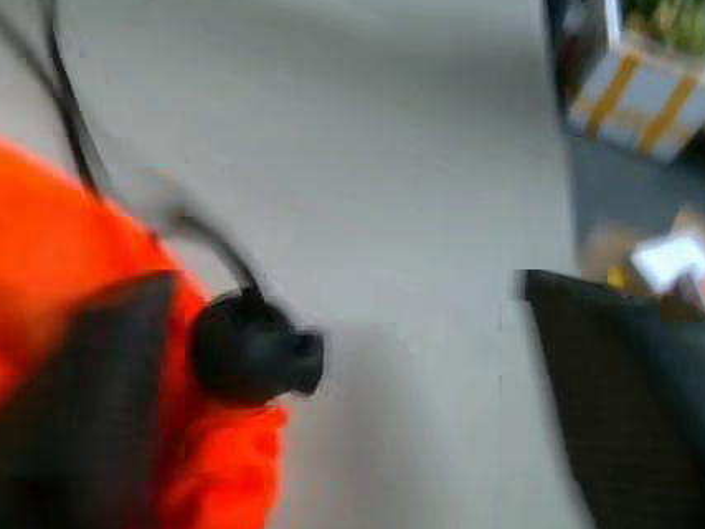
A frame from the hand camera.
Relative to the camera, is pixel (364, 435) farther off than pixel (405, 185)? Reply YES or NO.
NO
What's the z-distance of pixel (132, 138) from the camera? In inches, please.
6.5
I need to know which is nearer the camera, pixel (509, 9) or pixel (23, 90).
pixel (23, 90)
